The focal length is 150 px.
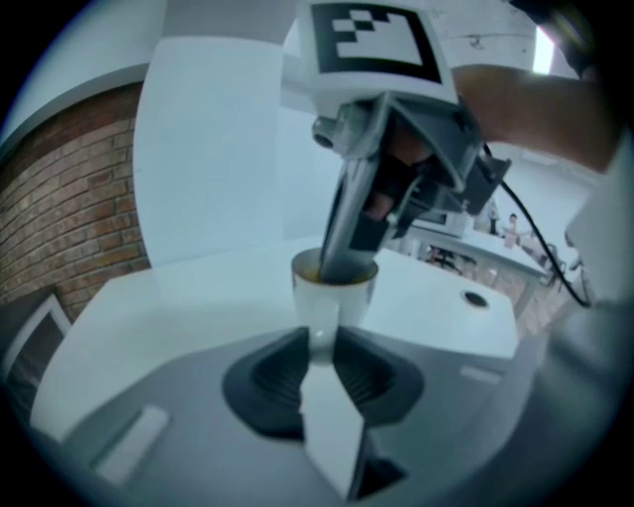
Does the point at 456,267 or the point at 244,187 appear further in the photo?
the point at 456,267

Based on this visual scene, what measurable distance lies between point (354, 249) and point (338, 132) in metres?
0.073

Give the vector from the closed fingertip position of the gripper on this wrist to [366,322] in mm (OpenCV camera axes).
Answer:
(60, 46, 85)

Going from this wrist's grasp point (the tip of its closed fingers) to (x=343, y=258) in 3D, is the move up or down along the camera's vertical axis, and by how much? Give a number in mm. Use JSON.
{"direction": "up", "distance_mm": 49}

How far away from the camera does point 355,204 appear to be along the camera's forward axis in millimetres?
77

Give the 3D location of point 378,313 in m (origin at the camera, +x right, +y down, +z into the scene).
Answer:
(0.094, 0.094, 0.210)

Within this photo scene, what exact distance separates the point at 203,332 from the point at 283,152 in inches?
27.33

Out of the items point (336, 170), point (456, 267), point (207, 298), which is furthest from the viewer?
point (456, 267)

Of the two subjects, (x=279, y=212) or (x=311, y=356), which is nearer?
(x=311, y=356)

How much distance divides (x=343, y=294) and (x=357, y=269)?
22 mm

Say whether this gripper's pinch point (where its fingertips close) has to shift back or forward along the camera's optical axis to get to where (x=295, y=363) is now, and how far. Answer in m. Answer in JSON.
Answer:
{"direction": "back", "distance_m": 0.024}

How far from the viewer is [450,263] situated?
4.655ft

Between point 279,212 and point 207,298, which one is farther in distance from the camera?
point 279,212

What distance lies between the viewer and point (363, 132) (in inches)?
2.37

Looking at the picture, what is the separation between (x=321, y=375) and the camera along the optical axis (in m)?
0.128

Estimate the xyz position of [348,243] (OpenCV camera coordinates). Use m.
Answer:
(0.019, -0.006, 0.092)

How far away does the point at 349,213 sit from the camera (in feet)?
0.265

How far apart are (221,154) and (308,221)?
1.644 feet

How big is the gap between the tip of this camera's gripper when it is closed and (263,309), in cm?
13.4

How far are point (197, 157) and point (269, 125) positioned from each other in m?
0.228

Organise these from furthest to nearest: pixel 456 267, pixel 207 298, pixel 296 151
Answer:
pixel 456 267
pixel 296 151
pixel 207 298

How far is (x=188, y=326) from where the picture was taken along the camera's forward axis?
15.5 centimetres

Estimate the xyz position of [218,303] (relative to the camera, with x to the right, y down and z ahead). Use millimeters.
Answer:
(-159, 82, 207)

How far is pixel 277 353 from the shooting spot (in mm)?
73

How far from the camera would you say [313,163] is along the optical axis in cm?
67.7

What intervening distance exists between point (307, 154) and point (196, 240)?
0.603 m

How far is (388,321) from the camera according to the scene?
194 mm
